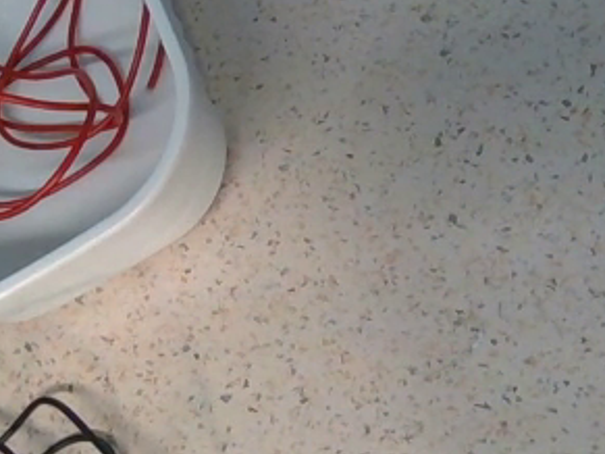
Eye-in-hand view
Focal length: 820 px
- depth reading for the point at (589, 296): 28.5 cm
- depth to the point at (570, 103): 30.4 cm
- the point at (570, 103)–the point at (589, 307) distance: 7.5 cm
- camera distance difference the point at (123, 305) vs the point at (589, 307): 5.5 cm
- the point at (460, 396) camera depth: 29.0 cm
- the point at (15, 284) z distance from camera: 28.1 cm
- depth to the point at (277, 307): 31.9 cm
